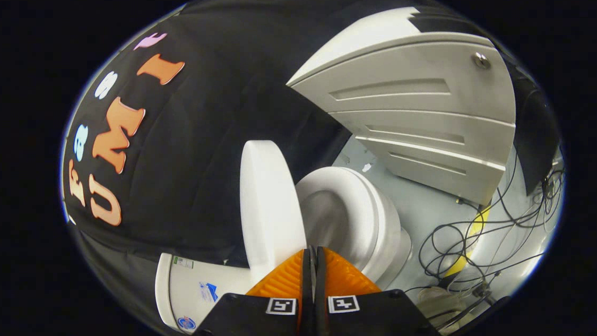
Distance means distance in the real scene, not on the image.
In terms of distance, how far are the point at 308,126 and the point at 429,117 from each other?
889 mm

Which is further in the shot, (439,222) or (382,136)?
(439,222)

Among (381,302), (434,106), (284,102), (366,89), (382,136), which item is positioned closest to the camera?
(381,302)

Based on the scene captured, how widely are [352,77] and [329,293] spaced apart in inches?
11.57

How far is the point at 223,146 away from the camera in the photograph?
2.885 feet

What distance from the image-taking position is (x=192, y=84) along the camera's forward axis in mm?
696

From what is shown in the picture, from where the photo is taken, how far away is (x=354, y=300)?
0.058m

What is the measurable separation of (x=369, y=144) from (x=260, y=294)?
517mm

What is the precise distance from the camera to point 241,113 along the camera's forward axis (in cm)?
86.4

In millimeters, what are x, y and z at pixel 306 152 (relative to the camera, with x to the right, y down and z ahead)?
(54, -115, 1125)

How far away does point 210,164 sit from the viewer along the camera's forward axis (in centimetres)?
87.4

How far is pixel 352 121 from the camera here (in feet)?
1.362

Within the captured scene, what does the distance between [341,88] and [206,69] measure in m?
0.858

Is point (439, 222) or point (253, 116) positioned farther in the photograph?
point (253, 116)

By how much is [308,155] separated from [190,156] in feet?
2.363

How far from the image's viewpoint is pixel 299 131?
1.048 metres

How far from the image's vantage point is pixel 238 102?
2.751ft

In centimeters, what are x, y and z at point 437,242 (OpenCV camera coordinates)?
(51.5, 30.8, 43.4)

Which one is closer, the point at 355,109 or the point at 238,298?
the point at 238,298

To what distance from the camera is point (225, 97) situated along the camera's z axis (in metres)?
0.798

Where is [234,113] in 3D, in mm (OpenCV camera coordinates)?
(-347, -340, 850)

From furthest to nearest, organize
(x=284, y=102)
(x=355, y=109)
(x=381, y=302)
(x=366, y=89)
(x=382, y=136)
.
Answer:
1. (x=284, y=102)
2. (x=382, y=136)
3. (x=355, y=109)
4. (x=366, y=89)
5. (x=381, y=302)

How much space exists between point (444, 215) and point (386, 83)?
614 mm
